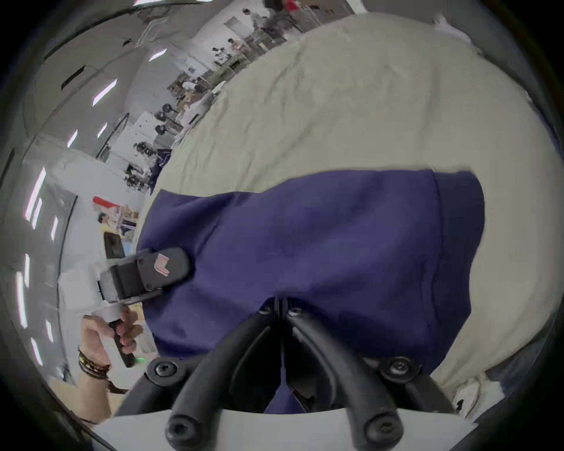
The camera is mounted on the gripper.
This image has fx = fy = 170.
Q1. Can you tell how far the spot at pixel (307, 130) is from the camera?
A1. 17.3 cm.

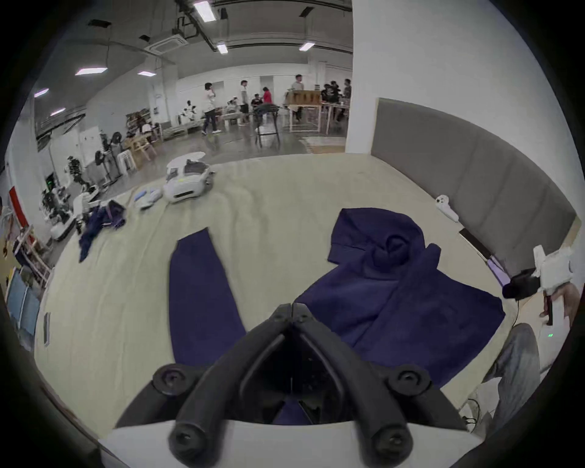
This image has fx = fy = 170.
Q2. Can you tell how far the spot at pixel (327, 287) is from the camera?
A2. 28.7 cm.

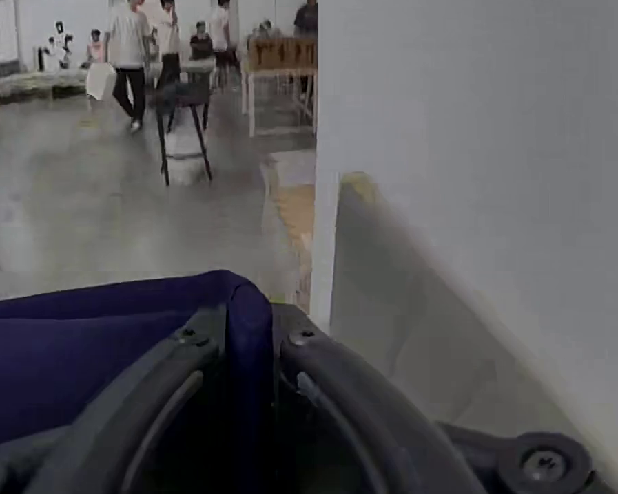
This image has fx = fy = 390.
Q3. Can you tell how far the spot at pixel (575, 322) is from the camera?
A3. 29.0 cm.

